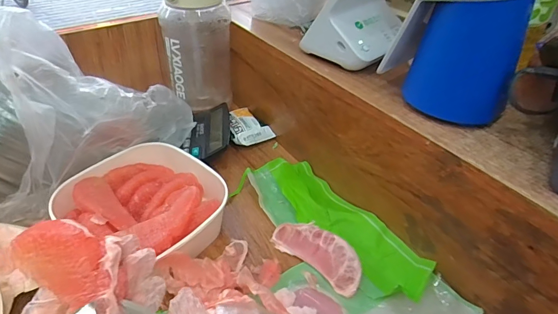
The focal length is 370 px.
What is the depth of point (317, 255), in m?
0.382
